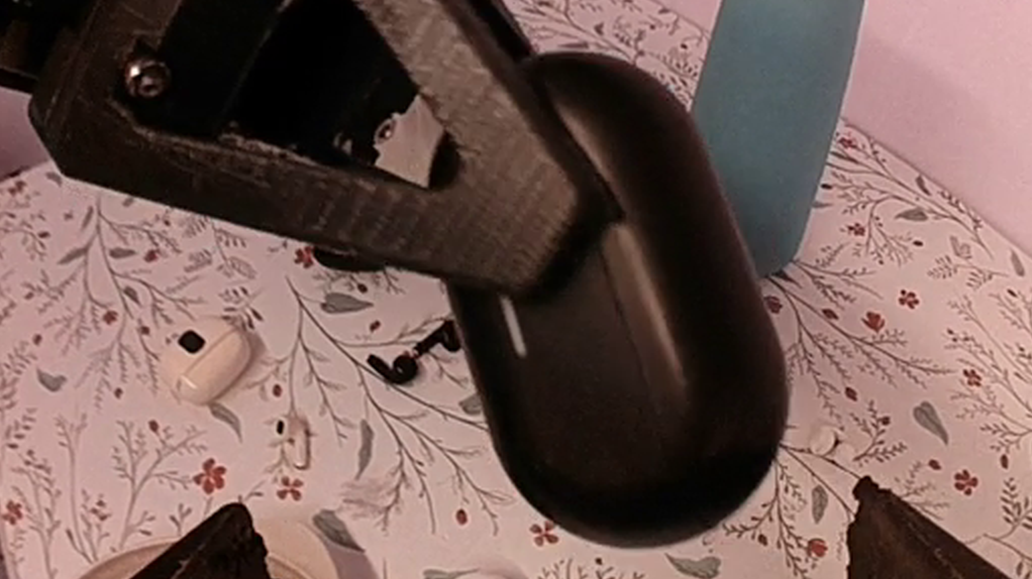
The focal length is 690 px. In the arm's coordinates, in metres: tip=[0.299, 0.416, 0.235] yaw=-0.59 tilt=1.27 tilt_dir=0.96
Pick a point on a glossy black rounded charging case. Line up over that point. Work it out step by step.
Glossy black rounded charging case: pixel (633, 384)
Spot straight below the gripper: (557, 545)
Offset right in the picture ≈ 0.006 m
Offset up in the picture ≈ 0.006 m
Picture right, in the arm's axes = (cos(yaw), sin(yaw)) = (cos(-0.59), sin(-0.59)) = (0.831, -0.556)
Picture up, in the arm's axes = (-sin(yaw), cos(yaw)) = (0.556, 0.831)
Move = offset right × picture right + offset up × picture up = 0.006 × (0.831, -0.556) + 0.006 × (0.556, 0.831) = (0.008, 0.002) m
Goal = tip + move = (0.299, 0.416) + (0.008, 0.002) = (0.307, 0.418) m
Distance to move = √(0.008² + 0.002²) = 0.008 m
Lined up before moving (within 0.02 m)? 0.008 < 0.02, so yes
